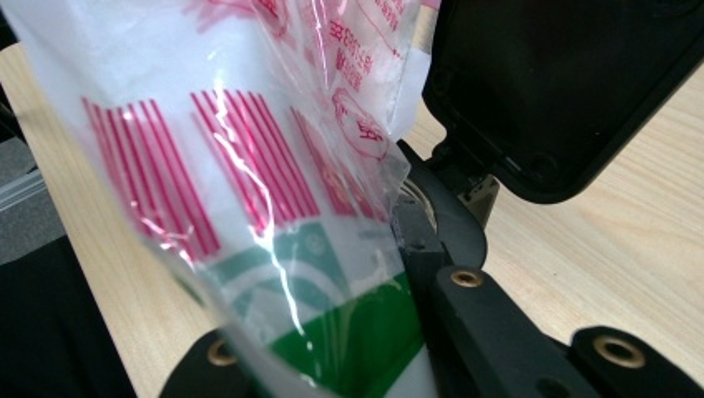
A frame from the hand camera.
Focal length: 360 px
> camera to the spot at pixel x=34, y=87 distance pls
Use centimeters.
33.2 centimeters
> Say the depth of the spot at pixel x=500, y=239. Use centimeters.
20.4 centimeters
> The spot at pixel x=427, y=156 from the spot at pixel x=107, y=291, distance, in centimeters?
21.3 centimeters
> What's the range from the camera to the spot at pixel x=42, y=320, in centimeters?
28.1 centimeters
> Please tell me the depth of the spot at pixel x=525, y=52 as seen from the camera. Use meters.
0.098 meters
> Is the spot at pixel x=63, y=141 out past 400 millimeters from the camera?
no
